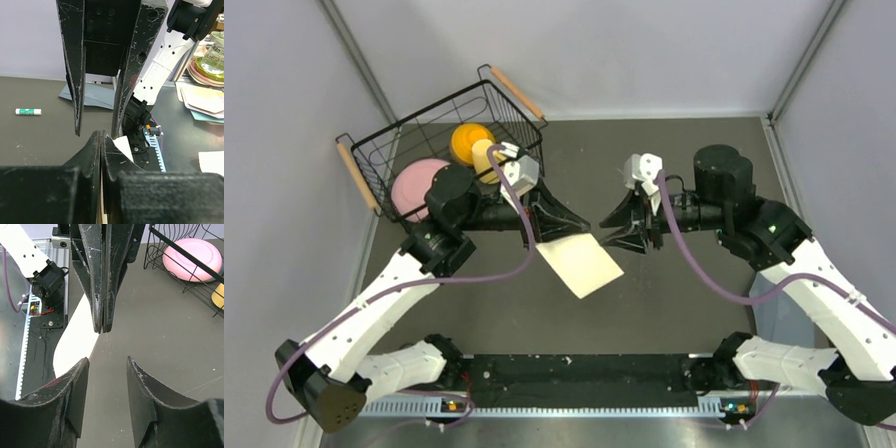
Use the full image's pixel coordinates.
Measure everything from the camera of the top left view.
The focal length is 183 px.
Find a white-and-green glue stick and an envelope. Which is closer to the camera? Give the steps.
White-and-green glue stick: pixel (28, 111), depth: about 61.4 cm
Envelope: pixel (93, 96), depth: about 72.4 cm
Compare the depths: 61.4 < 72.4
Closer: white-and-green glue stick
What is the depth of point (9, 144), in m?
0.540
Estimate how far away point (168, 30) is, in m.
0.441
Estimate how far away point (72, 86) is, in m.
0.164
